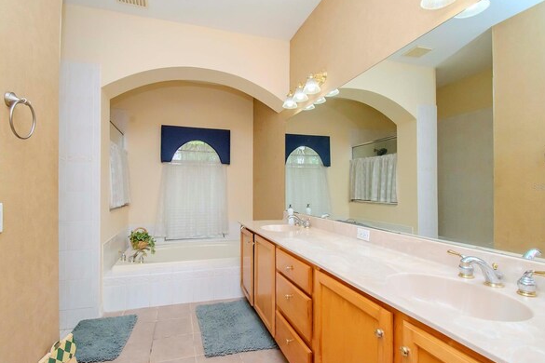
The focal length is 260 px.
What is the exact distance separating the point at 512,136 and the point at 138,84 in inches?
118

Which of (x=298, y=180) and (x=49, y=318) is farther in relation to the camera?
(x=298, y=180)

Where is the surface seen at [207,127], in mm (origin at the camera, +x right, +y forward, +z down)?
(-1009, 3984, -822)

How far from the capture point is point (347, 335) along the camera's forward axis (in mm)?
1031

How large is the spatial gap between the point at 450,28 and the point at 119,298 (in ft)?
10.7

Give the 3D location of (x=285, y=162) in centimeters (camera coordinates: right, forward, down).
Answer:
(14, 287, -21)

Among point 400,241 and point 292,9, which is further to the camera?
point 292,9

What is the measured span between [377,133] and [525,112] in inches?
32.8

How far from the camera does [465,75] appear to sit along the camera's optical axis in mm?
1219

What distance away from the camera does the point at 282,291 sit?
5.33 ft

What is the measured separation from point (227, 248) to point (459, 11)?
3.41 metres

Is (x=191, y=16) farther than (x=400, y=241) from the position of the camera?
Yes

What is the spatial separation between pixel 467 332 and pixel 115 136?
12.1 feet

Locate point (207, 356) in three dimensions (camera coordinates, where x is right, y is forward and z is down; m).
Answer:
(-0.46, 1.80, 1.25)

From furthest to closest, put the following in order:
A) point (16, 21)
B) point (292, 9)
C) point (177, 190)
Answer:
1. point (177, 190)
2. point (292, 9)
3. point (16, 21)

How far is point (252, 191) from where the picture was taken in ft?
13.7

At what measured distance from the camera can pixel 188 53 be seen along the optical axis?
8.60ft

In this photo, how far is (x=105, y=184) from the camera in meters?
2.52

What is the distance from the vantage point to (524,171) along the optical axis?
101 cm

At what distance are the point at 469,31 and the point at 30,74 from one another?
1.94 metres

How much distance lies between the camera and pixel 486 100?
1150 mm

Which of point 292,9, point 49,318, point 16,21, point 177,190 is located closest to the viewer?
point 16,21

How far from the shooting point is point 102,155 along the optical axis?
8.02 feet
